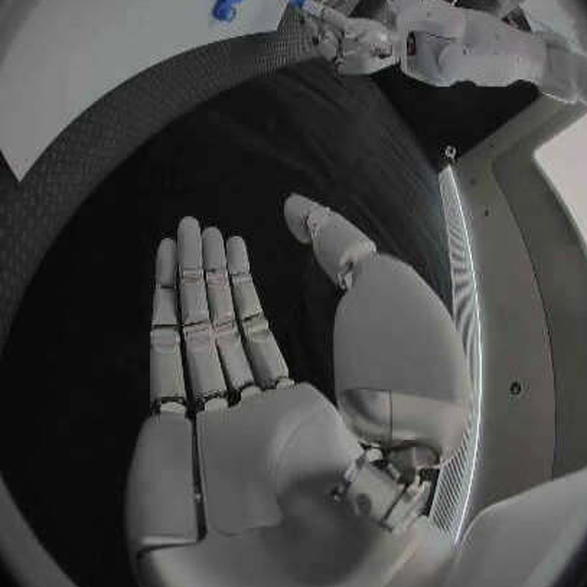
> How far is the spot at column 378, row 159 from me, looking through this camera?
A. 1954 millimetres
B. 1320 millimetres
B
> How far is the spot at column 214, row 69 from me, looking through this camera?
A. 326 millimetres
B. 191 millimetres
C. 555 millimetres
B
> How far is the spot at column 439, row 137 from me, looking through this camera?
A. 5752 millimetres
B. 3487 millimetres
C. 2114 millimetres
C
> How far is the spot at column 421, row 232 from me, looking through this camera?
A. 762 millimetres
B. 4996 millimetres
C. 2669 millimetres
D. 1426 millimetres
D
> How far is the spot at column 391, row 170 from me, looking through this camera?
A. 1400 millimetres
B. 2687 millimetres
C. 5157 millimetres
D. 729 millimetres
A
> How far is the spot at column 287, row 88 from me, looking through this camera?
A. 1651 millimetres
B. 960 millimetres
B
